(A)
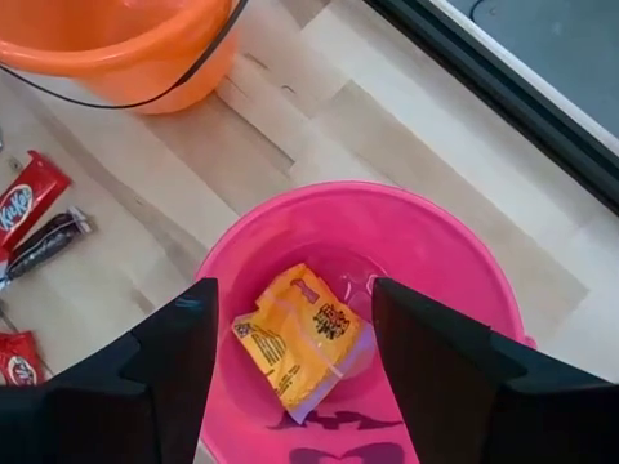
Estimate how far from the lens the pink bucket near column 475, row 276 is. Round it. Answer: 20 centimeters.
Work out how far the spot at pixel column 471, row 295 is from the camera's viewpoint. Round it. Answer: 21 centimeters.
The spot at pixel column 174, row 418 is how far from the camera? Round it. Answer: 7 centimeters.
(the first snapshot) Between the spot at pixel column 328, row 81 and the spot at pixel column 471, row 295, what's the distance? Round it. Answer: 19 centimeters.
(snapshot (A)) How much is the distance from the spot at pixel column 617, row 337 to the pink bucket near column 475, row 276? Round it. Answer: 18 centimeters.
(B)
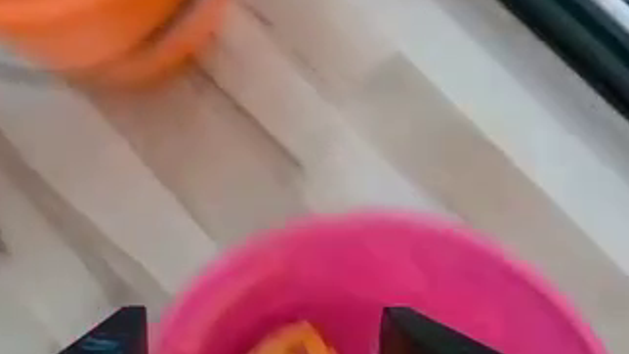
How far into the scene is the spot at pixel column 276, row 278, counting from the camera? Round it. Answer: 22 centimeters.
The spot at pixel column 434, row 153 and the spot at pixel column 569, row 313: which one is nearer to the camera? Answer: The spot at pixel column 569, row 313.
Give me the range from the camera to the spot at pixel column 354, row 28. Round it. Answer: 33 centimeters.
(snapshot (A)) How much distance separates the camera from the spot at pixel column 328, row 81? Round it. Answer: 32 centimeters.
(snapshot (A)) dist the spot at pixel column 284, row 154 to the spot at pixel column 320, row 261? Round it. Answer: 8 centimeters.
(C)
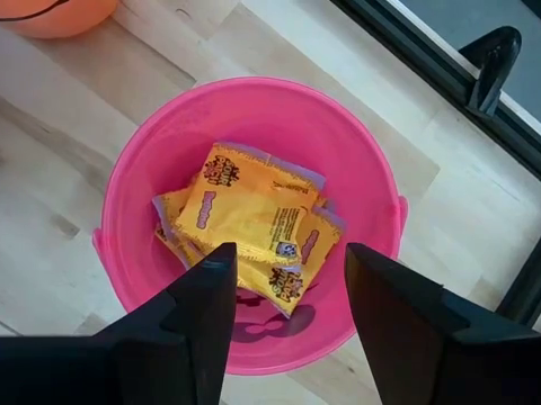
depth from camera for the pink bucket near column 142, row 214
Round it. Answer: 22 centimeters.
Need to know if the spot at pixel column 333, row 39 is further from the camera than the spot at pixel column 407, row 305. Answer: Yes.
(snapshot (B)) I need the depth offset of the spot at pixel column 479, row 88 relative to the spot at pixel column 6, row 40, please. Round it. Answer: 13 centimeters.
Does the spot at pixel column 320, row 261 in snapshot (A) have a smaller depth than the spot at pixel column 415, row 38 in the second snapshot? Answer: Yes.
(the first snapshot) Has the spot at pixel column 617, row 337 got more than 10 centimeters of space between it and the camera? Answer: Yes.
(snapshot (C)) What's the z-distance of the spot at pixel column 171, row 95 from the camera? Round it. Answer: 29 centimeters.
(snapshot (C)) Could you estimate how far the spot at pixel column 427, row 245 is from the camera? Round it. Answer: 32 centimeters.
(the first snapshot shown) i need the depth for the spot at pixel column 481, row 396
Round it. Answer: 7 centimeters.
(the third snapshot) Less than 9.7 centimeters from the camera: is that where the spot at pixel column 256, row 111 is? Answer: No.
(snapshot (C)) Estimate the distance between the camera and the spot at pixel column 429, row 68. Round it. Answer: 31 centimeters.
